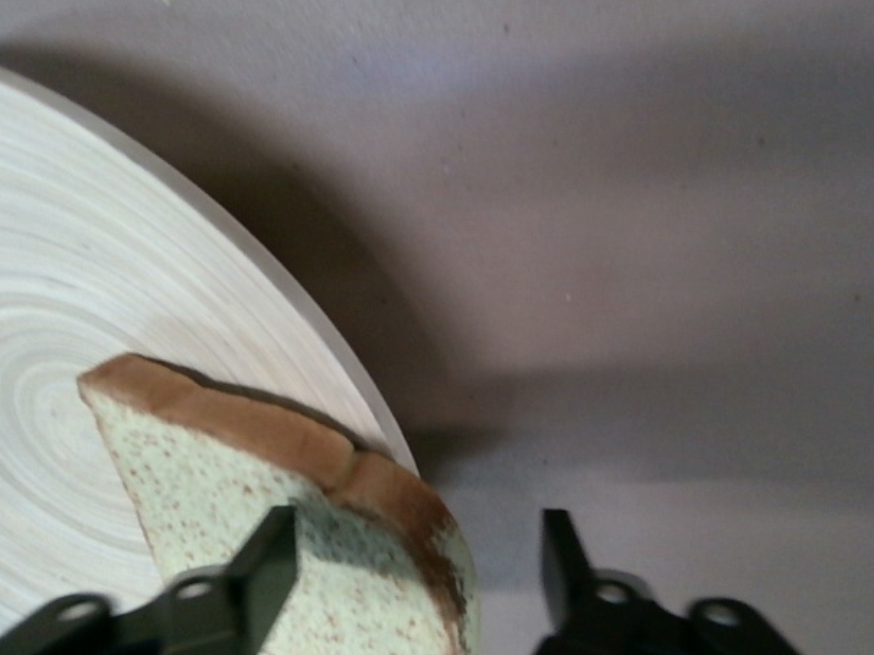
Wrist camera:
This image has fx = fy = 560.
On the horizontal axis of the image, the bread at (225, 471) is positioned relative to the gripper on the left.
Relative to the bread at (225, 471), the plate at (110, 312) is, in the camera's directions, 46 millimetres to the left, 48 millimetres up and 19 millimetres forward.
